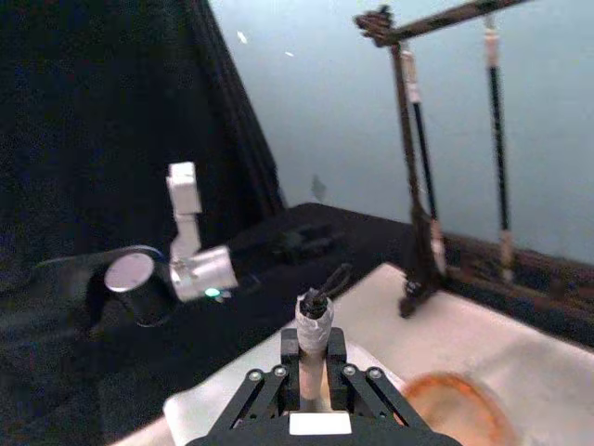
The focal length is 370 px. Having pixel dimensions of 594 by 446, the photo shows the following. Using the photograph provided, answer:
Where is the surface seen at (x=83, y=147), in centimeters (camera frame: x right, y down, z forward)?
(-48.0, -17.2, 82.2)

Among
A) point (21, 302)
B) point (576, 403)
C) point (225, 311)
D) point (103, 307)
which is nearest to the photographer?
point (576, 403)

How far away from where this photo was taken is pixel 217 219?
1.043m

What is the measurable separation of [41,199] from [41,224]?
55 mm

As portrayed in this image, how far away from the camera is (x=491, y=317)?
17.40 inches

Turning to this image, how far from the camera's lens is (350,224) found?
2.641 ft

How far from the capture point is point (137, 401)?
49.5 cm

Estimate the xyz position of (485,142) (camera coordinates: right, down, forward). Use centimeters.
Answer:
(27.4, -11.6, 52.1)

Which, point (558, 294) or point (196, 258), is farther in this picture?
point (196, 258)

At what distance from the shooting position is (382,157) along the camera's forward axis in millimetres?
708

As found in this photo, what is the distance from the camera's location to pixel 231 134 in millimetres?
1036

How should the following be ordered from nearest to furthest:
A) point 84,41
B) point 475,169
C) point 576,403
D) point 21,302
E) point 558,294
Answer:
point 576,403, point 558,294, point 21,302, point 475,169, point 84,41

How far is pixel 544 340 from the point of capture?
38.8 cm

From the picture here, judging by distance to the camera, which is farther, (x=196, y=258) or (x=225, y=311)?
(x=225, y=311)

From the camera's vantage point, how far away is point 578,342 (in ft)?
1.225

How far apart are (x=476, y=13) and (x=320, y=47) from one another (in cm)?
45.1

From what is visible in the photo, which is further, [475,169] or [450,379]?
[475,169]

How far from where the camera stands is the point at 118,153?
0.869 meters

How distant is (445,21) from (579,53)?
182mm

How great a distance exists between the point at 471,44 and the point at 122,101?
752 mm

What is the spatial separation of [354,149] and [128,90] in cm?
55.6

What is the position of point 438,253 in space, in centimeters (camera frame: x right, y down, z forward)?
(17.3, 3.6, 43.9)

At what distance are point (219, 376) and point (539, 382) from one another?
0.367 metres
